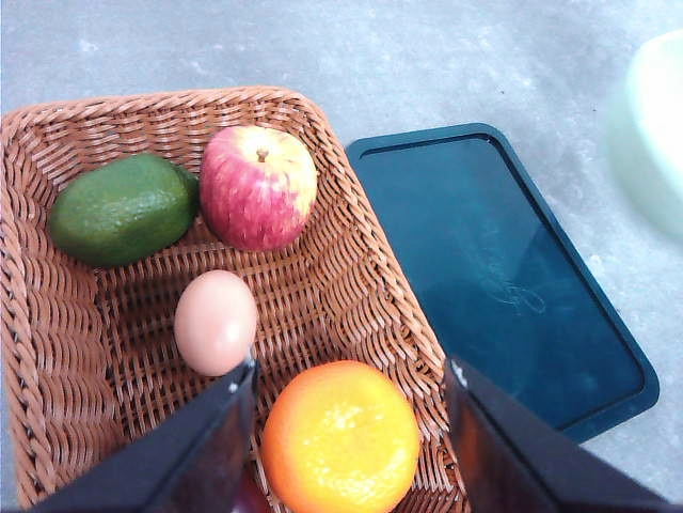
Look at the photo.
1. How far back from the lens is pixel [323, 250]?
32.0 cm
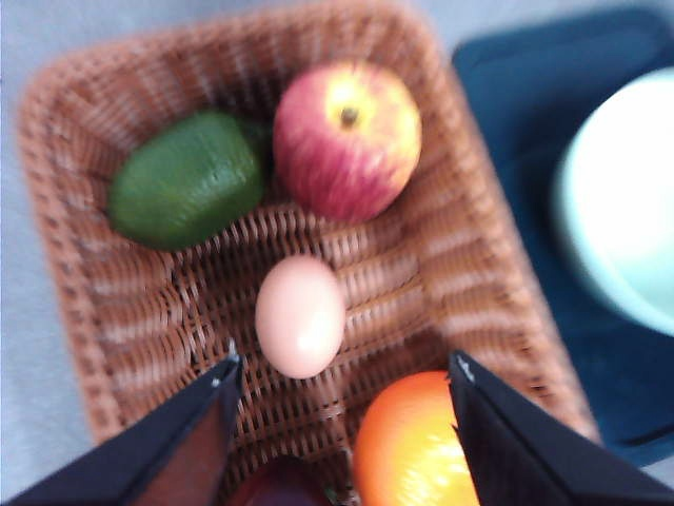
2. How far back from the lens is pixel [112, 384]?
20.0 cm
